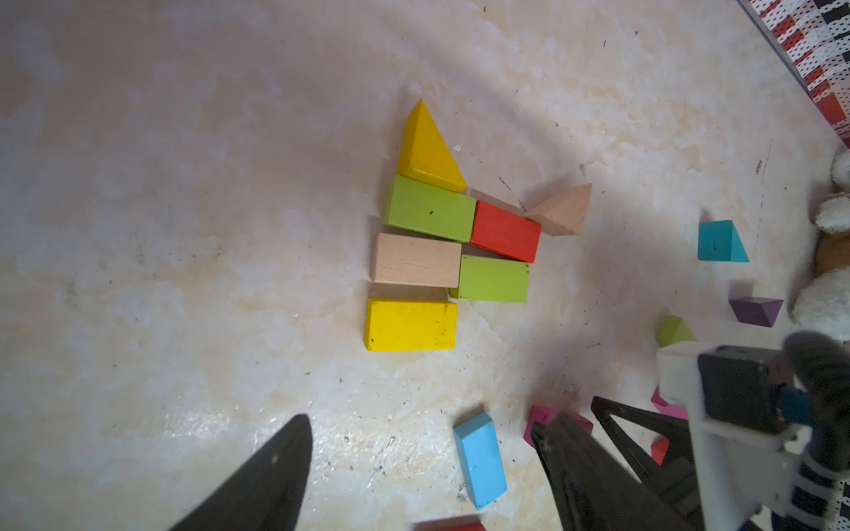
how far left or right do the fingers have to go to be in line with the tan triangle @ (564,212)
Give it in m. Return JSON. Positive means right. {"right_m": 0.101}
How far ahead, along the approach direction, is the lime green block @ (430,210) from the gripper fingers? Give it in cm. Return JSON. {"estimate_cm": 12.9}
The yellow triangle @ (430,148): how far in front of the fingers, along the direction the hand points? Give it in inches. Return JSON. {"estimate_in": 5.1}
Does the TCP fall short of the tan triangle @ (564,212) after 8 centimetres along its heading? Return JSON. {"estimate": true}
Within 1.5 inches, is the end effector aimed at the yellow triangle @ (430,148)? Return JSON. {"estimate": false}
